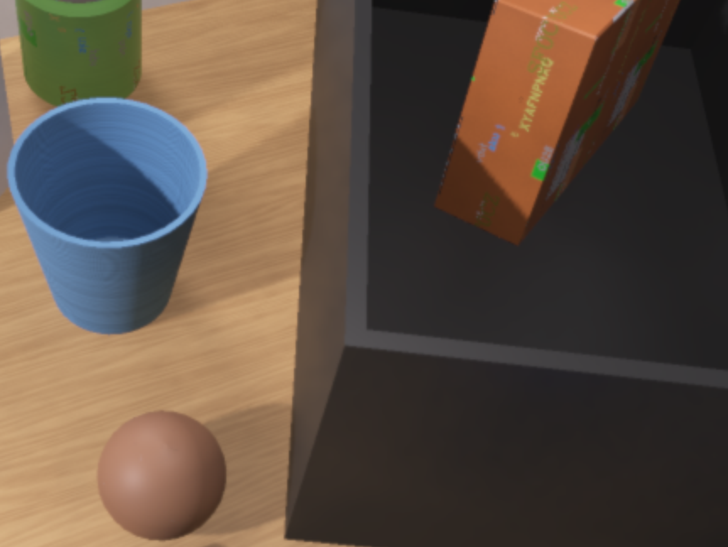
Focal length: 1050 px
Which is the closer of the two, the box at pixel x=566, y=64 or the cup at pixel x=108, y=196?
box
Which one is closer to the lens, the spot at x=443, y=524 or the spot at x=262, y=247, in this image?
spot at x=443, y=524
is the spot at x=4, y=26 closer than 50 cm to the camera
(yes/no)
No.
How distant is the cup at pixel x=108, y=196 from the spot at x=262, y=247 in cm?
8.9
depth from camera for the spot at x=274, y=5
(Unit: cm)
68.9
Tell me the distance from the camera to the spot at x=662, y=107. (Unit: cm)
69.0
